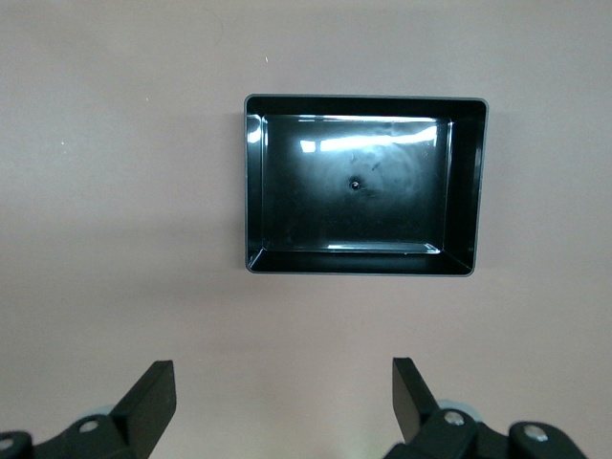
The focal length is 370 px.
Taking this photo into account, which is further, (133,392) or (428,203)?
(428,203)

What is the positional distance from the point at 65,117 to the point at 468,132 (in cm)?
62.6

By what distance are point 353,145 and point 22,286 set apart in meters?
0.616

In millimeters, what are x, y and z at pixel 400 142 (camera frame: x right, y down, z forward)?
(145, -139, 583)

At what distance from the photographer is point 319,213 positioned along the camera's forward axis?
606mm

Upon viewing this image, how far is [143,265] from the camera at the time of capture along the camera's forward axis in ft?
2.059

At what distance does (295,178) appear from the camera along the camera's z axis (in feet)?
1.958

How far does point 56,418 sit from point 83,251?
12.96 inches

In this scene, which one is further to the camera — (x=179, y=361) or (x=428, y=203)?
(x=179, y=361)

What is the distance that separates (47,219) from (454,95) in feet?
2.282

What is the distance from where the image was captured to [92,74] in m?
0.576

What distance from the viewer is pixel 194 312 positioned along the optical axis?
0.640m

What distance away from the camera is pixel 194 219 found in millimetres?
612

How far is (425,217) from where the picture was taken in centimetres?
60.4

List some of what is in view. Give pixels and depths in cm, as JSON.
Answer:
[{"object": "box", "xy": [359, 191], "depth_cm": 59.9}]

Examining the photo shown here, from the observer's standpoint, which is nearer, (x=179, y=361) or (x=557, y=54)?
(x=557, y=54)

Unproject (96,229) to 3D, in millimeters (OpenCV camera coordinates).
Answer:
(-357, -2, 619)

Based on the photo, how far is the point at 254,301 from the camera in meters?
0.635
